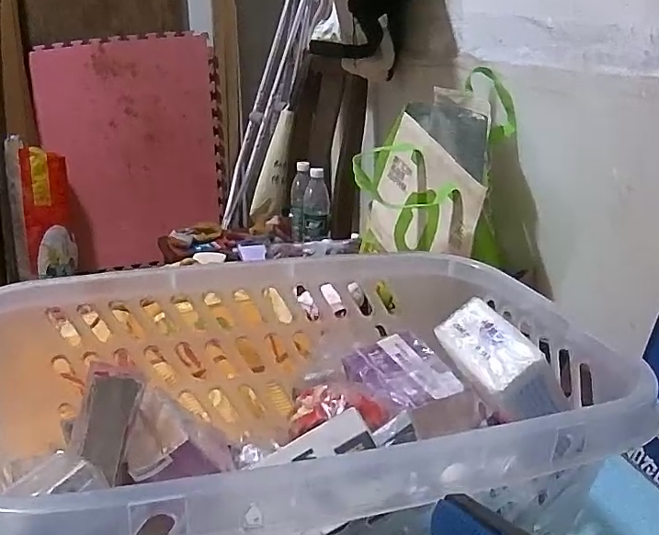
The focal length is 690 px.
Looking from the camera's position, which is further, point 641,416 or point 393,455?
point 641,416

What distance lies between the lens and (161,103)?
265.1 cm

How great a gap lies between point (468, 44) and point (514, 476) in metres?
1.123

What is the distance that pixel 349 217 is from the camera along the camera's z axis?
1641 millimetres

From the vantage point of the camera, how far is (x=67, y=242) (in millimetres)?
2472

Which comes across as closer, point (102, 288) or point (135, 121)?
point (102, 288)

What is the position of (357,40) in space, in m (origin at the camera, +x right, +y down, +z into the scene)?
(0.069, -0.460, 1.347)

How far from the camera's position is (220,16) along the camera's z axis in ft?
8.863

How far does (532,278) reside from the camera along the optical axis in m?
1.115

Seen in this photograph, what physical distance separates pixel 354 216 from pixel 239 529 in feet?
4.844

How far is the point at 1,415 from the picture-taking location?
29.9 centimetres

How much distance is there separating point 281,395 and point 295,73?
5.065 feet

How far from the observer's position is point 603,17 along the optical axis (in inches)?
34.41

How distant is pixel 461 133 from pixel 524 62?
0.163 m

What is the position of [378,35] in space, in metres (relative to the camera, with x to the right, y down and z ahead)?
(0.110, -0.472, 1.345)

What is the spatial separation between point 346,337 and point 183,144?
2.478m

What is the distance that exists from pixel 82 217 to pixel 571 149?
6.993ft

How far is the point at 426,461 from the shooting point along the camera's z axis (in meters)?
0.201

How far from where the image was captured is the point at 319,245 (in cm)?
150.9

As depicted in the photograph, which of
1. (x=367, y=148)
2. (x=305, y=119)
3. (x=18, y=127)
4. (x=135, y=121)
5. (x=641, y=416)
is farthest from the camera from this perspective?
(x=135, y=121)

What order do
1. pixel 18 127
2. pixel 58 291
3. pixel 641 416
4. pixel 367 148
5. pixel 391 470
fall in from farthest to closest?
pixel 18 127, pixel 367 148, pixel 58 291, pixel 641 416, pixel 391 470

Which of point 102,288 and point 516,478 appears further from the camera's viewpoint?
point 102,288

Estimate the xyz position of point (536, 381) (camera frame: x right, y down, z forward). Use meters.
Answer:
(0.081, 0.042, 0.256)
